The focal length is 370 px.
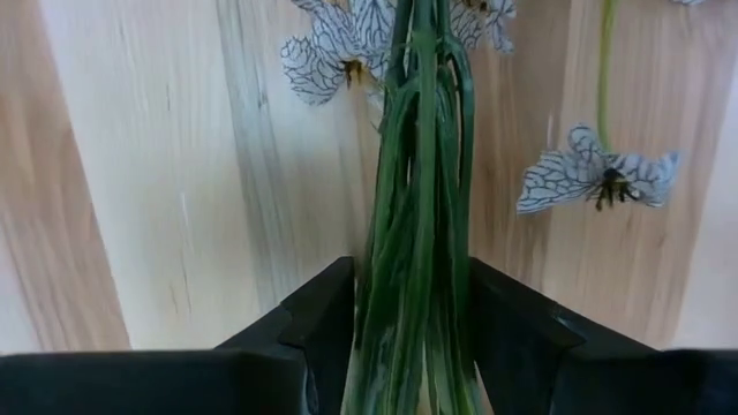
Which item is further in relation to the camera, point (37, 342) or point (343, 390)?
point (37, 342)

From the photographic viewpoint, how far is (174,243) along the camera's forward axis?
4.40 inches

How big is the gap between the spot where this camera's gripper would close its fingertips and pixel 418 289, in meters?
0.012

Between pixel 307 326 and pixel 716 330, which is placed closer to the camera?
pixel 307 326

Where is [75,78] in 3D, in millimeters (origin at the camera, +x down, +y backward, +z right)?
(-36, -99, -80)

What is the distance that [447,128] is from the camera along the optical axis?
94 millimetres

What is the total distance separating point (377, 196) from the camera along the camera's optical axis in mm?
101

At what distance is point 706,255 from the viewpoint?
0.110 m

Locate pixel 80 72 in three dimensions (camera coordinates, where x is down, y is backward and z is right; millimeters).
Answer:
(-37, -99, -78)

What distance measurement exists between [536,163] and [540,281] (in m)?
0.037

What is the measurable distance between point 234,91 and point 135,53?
2.7 centimetres

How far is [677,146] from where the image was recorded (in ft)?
0.333

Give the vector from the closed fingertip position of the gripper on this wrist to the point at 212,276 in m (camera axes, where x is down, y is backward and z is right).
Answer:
(0.001, -0.005, -0.059)

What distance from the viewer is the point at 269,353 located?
57 mm

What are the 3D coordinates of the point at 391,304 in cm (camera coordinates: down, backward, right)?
(2.6, -10.2, 0.5)

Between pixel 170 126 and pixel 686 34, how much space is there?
137 millimetres

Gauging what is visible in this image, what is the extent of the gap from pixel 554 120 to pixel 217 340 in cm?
12.2

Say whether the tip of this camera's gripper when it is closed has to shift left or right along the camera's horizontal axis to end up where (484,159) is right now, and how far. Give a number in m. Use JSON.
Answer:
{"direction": "right", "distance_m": 0.021}

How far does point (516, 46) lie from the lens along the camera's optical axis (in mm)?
95

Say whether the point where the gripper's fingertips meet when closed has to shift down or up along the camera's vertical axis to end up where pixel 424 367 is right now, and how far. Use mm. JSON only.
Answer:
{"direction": "down", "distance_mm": 26}

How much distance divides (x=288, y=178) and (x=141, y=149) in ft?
0.138

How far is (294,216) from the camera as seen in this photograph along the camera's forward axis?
0.357ft

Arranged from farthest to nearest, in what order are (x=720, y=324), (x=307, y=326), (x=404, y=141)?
1. (x=720, y=324)
2. (x=404, y=141)
3. (x=307, y=326)

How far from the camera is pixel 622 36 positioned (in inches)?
3.70

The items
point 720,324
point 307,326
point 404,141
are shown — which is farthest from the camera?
point 720,324

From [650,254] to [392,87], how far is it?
0.091 m
